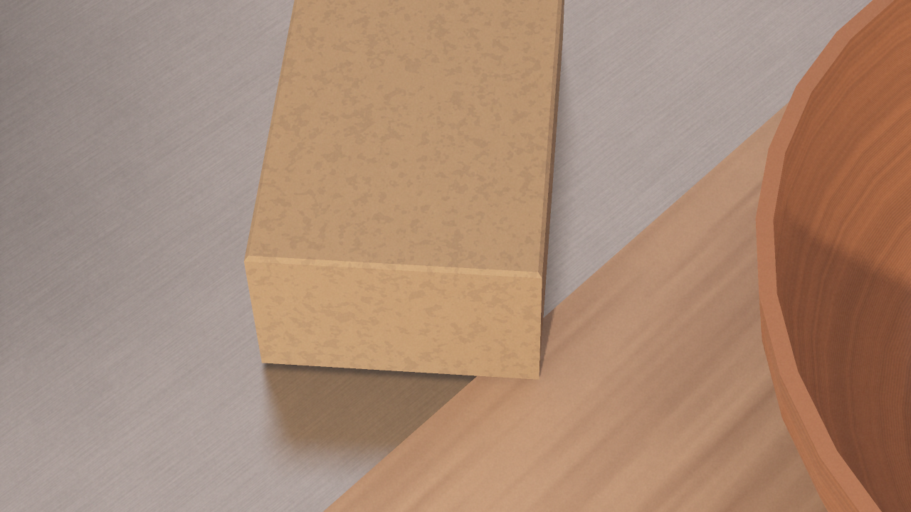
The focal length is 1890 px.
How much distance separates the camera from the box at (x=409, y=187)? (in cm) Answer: 36.5
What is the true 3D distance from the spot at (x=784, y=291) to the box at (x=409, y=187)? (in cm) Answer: 7.6
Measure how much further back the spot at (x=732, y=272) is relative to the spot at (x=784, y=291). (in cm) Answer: 6.0
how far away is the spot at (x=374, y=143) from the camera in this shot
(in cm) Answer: 37.2
